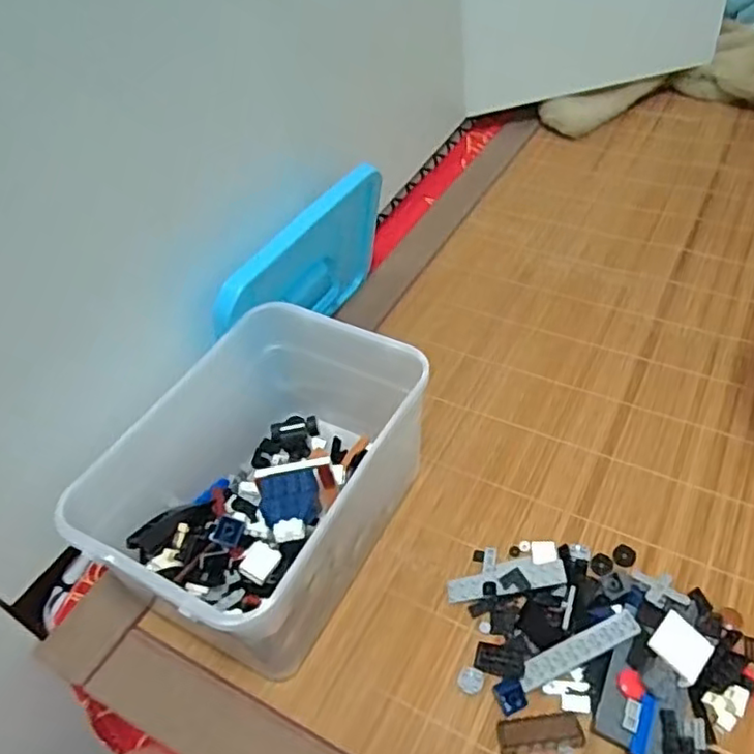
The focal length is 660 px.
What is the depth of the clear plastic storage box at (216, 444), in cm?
45.1
